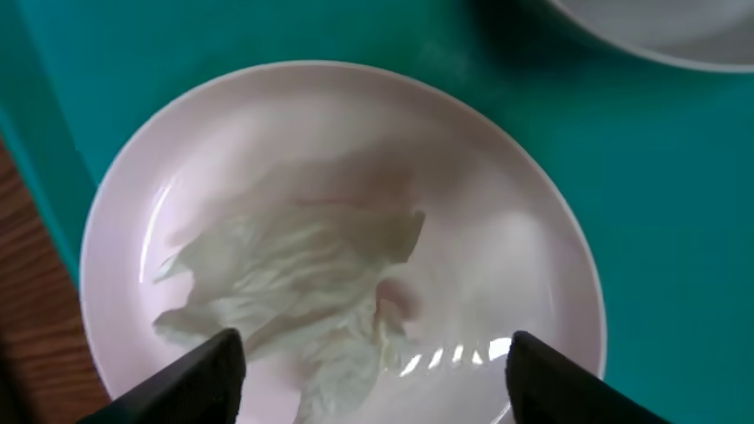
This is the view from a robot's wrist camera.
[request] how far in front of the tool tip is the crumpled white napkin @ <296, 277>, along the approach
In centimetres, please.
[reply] That'd be 5.2 centimetres.
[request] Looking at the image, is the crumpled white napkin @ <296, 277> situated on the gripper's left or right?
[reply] Going by the photo, left.
